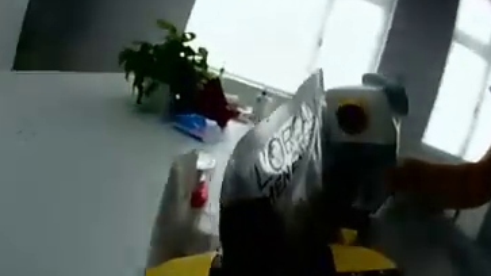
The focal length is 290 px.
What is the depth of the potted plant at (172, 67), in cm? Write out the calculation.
Physical size ~ 28.7 cm
Endpoints: (137, 97), (194, 49)
Size in the image = sqrt((194 - 137)**2 + (97 - 49)**2) = 75 px
Depth = focal length * physical size / size in the image = 290 * 28.7 / 75 = 111.0 cm
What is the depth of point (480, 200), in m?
0.33
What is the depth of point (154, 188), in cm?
51.8
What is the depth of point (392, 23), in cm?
233.3
